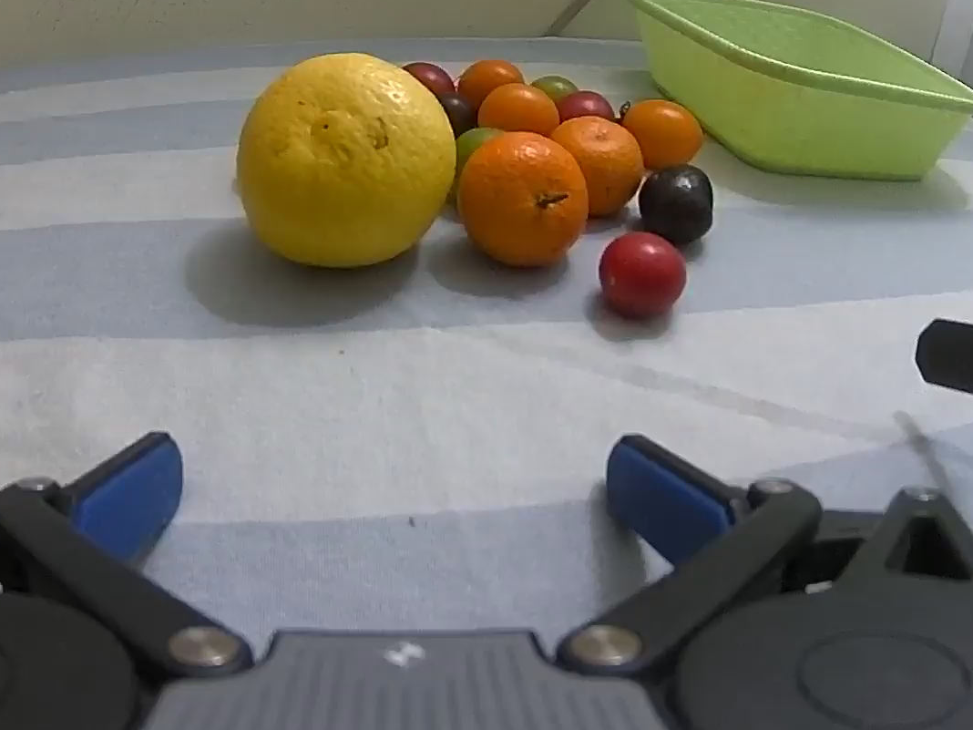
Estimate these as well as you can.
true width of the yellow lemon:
6.7 cm
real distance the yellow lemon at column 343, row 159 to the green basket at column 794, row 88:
20.0 cm
